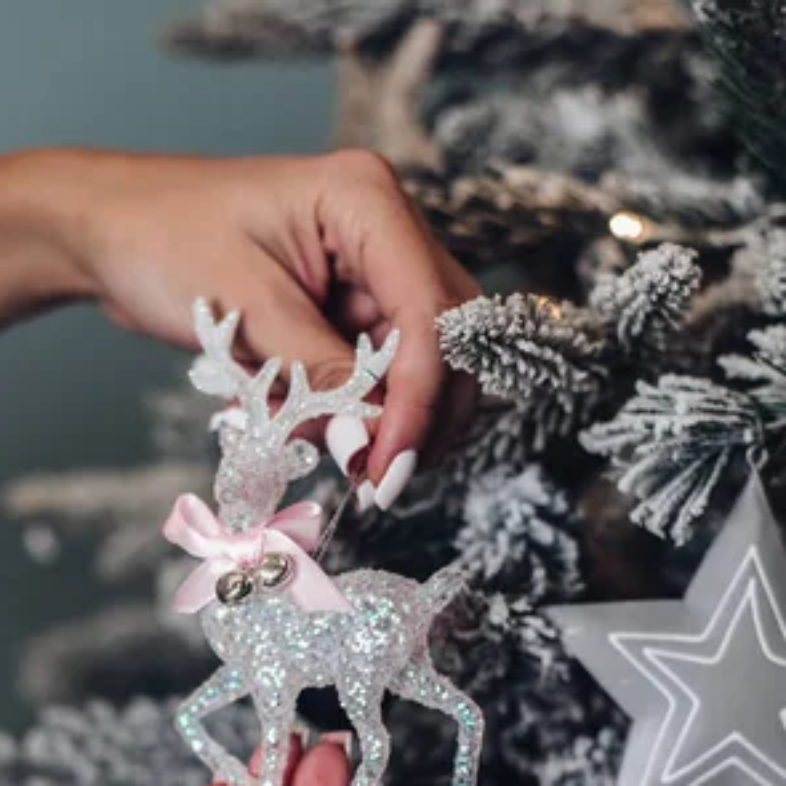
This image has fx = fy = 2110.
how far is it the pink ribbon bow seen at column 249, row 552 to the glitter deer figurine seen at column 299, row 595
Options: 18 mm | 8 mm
18 mm
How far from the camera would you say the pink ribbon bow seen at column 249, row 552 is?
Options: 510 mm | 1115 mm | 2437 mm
510 mm
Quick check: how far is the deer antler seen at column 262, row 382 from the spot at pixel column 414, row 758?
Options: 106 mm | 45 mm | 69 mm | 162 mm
106 mm
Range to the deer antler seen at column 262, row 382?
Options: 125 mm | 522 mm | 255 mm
522 mm
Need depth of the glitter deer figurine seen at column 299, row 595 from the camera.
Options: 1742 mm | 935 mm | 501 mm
501 mm
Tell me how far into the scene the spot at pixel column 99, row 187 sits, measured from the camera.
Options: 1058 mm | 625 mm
625 mm
